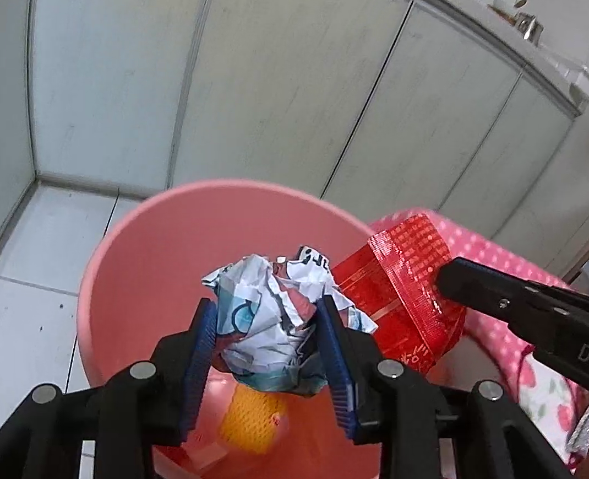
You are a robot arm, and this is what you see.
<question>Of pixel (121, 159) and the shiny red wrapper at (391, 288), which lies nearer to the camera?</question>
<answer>shiny red wrapper at (391, 288)</answer>
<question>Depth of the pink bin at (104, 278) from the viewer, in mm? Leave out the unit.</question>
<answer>164</answer>
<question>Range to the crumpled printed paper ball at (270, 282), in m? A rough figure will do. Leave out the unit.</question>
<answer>0.12</answer>
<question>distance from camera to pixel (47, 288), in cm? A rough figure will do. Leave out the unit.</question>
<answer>57</answer>
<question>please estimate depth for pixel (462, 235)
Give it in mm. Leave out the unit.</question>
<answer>313</answer>
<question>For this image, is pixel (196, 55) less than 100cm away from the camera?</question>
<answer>Yes</answer>
